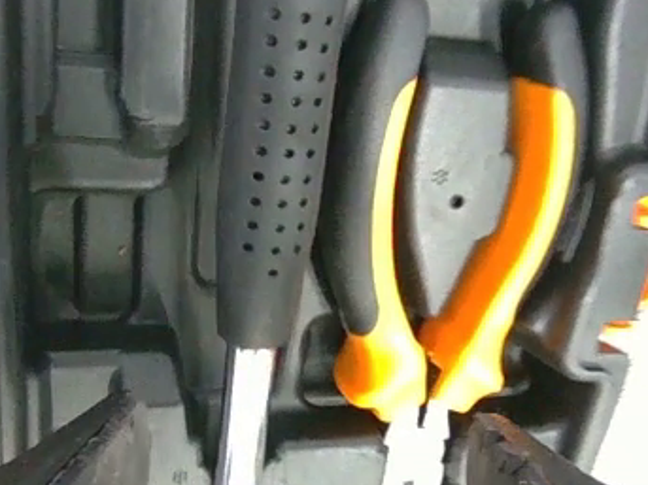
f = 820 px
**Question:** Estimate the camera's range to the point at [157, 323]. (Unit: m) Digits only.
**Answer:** 0.178

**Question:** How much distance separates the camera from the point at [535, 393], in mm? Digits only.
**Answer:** 205

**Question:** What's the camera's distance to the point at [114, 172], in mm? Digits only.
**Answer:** 154

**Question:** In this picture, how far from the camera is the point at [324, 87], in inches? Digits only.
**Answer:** 5.8

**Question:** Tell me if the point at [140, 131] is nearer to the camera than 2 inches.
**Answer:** no

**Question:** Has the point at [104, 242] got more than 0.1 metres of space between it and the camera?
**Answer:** yes

